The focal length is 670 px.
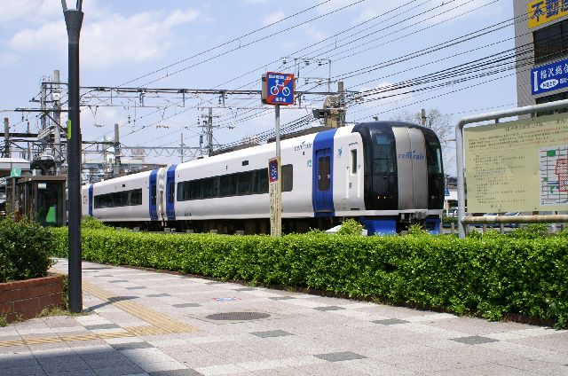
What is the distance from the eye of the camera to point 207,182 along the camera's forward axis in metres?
27.8

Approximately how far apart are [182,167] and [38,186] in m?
7.45

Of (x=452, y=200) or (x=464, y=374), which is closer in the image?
(x=464, y=374)

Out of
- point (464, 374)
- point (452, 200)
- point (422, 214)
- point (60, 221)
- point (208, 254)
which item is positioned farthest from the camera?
point (452, 200)

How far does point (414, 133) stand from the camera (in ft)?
61.3

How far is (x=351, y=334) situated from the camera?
8.03 m

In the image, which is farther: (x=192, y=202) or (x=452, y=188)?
(x=452, y=188)

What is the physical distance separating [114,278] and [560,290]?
10.9 meters

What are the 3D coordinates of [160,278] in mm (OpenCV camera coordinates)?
(-2865, 2105, 15461)

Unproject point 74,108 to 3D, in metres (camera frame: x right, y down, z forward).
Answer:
(-3.13, -1.18, 9.96)

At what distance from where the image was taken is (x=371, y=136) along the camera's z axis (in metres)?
18.0

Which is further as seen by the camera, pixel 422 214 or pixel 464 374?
pixel 422 214

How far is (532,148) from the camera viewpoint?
913 cm

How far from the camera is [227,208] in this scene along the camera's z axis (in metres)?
25.5

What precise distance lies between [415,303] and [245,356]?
3770 mm

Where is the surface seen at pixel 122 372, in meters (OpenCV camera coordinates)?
(-1.50, 1.73, 6.23)

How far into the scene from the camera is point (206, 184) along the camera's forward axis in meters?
27.8

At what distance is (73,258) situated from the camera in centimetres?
991

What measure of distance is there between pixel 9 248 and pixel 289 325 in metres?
4.17

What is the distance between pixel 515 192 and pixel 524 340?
2.56m

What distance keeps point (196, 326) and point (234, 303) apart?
7.55 feet

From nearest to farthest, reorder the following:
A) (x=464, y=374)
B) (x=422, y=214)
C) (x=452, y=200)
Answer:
(x=464, y=374) → (x=422, y=214) → (x=452, y=200)

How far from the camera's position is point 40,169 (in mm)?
28250
